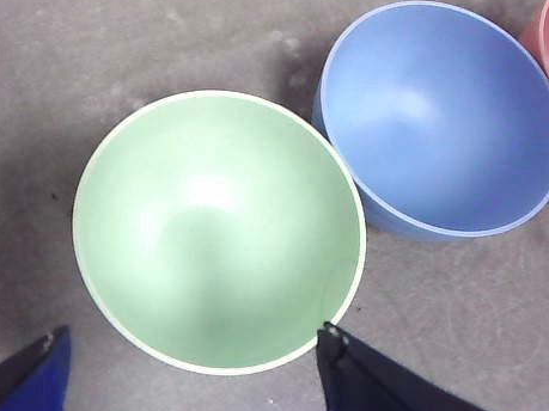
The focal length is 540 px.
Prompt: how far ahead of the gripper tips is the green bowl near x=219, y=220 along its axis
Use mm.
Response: 225

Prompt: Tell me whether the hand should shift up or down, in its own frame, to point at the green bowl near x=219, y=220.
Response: down

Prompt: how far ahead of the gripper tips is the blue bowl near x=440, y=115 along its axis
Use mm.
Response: 278

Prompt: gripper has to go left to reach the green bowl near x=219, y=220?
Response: No

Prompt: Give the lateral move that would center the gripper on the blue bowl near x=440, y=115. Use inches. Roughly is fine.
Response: right by 7

